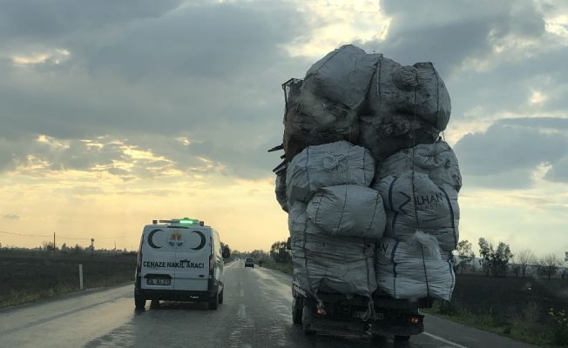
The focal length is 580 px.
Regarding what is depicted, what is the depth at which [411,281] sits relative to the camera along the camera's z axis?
8844 mm

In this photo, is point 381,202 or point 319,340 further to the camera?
point 319,340

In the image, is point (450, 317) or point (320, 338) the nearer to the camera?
point (320, 338)

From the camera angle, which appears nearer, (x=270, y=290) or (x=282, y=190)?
(x=282, y=190)

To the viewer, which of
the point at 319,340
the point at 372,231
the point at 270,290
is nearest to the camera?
the point at 372,231

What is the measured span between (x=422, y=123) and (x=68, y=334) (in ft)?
23.2

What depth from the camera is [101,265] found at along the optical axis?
73.6 m

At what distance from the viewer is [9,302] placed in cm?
1723

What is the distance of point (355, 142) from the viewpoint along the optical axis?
9.79 metres

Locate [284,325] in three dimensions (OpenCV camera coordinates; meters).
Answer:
(0.01, 3.29, 12.57)

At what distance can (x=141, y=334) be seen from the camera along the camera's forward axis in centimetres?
1050

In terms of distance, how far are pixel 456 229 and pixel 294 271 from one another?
8.98ft

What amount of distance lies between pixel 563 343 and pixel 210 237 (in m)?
8.75

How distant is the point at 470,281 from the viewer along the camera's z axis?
73.3 metres

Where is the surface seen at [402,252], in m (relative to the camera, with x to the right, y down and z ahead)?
(1.80, 1.20, 8.85)

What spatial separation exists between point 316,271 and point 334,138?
2213 millimetres

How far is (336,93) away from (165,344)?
4.96 metres

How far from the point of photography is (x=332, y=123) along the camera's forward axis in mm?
9570

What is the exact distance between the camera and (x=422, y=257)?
347 inches

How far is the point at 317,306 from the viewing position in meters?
9.46

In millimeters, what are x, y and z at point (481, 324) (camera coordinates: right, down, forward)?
(5131, 3930, 15102)

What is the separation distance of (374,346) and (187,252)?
6.56 m

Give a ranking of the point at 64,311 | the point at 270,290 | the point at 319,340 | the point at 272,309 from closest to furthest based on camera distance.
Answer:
the point at 319,340
the point at 64,311
the point at 272,309
the point at 270,290
